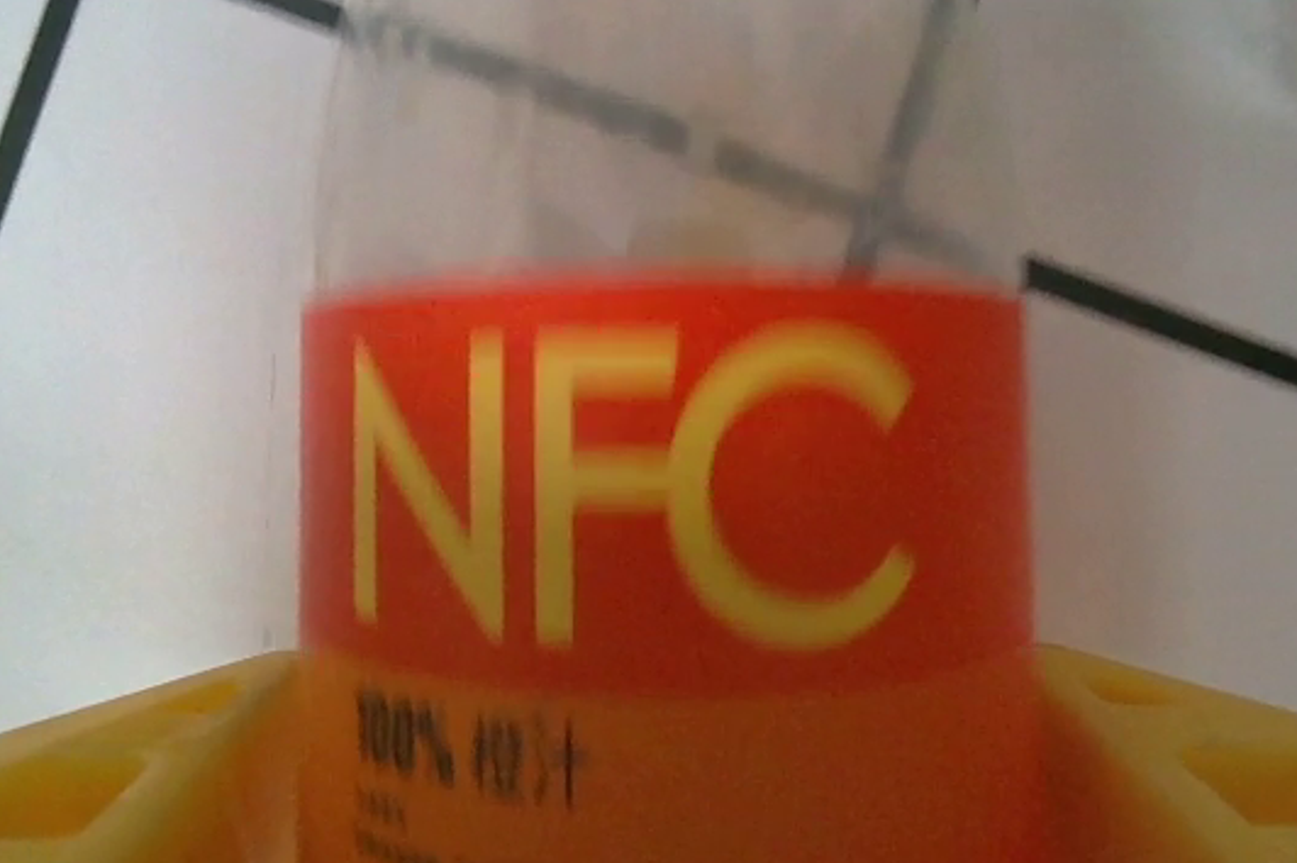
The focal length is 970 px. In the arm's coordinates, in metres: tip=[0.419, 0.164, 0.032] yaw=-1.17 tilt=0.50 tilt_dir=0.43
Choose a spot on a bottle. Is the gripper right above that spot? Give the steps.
Bottle: at (666, 576)
Spot straight below the gripper: (657, 699)
Error right in the picture ≈ 0.001 m
Error up in the picture ≈ 0.020 m
Picture right, in the arm's axes = (cos(yaw), sin(yaw)) = (cos(-1.17), sin(-1.17)) = (0.390, -0.921)
Picture up, in the arm's axes = (-sin(yaw), cos(yaw)) = (0.921, 0.390)
Move = error right × picture right + error up × picture up = 0.001 × (0.390, -0.921) + 0.020 × (0.921, 0.390) = (0.019, 0.007) m
New position = tip + move = (0.419, 0.164) + (0.019, 0.007) = (0.438, 0.171) m
Distance to move = √(0.019² + 0.007²) = 0.02025 m
Lined up (within 0.02 m)? 0.02025 ≥ 0.02, so no
